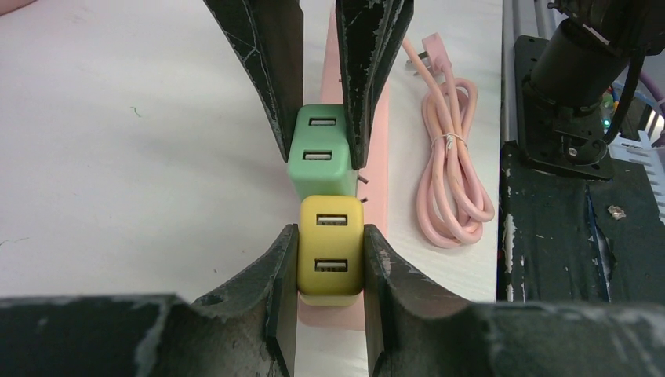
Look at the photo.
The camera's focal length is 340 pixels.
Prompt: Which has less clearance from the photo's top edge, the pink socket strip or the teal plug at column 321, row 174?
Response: the teal plug

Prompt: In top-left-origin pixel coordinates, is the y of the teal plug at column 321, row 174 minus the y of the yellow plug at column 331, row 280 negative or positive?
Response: negative

